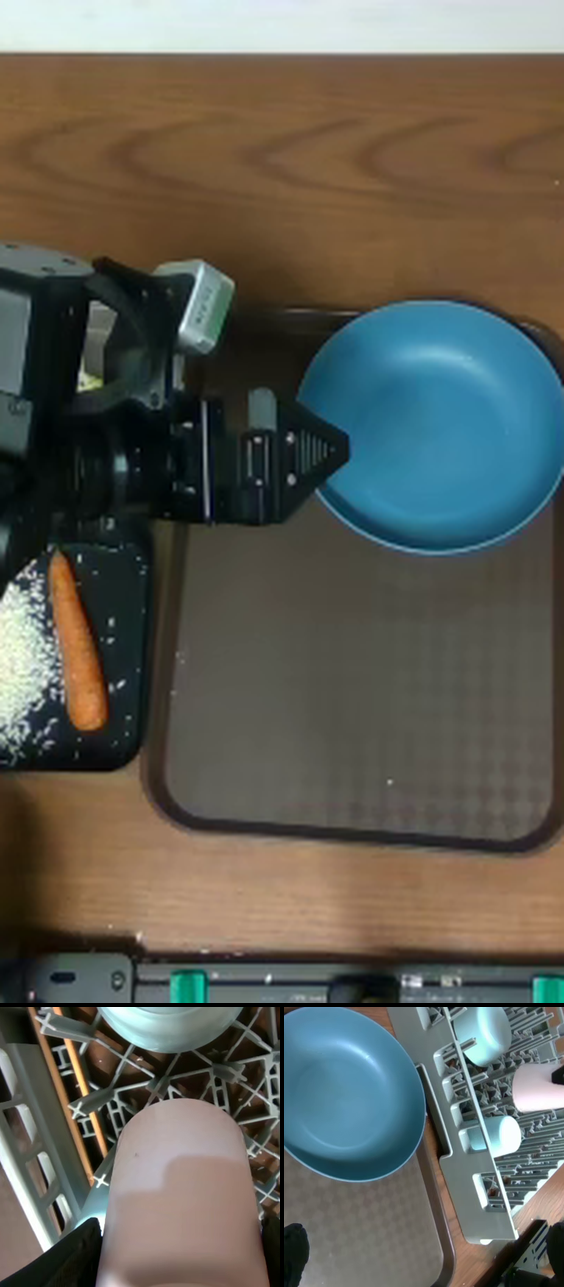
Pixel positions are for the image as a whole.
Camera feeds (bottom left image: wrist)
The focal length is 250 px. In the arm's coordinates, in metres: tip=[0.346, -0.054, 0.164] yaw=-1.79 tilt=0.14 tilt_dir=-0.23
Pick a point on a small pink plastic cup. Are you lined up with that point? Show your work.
Small pink plastic cup: at (176, 1171)
Where the gripper would land: (175, 1133)
Error right in the picture: about 0.001 m
Error up in the picture: about 0.029 m (as if seen from straight overhead; perspective puts the point's pixel below the landing spot)
Picture right, in the arm's axes = (cos(yaw), sin(yaw)) = (cos(-1.79), sin(-1.79)) = (-0.217, -0.976)
Picture up, in the arm's axes = (-sin(yaw), cos(yaw)) = (0.976, -0.217)
Move = error right * picture right + error up * picture up = 0.001 * (-0.217, -0.976) + 0.029 * (0.976, -0.217) = (0.028, -0.007) m
Goal = tip + move = (0.346, -0.054) + (0.028, -0.007) = (0.374, -0.061) m
Length of the move = sqrt(0.028^2 + (-0.007)^2) = 0.029 m
Lined up (within 0.02 m)? 0.029 >= 0.02, so no
